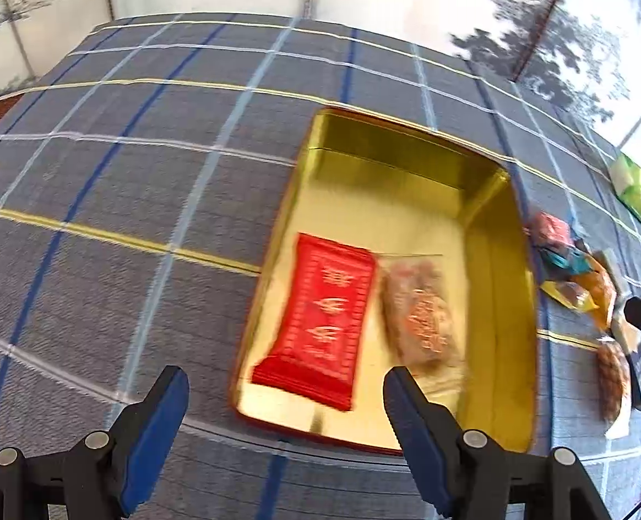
> Can you tell how far the point at (x=312, y=416) is from the camera?
about 7.3 inches
> how much further back is the point at (x=72, y=317) compared to the point at (x=167, y=499)
about 1.7 inches
> Compare the point at (x=246, y=145) with the point at (x=48, y=255): which one is closer to the camera?
the point at (x=48, y=255)
> how far away is the point at (x=351, y=364) from the camera in this shot
about 7.5 inches
> the depth at the point at (x=368, y=409)?
about 7.6 inches
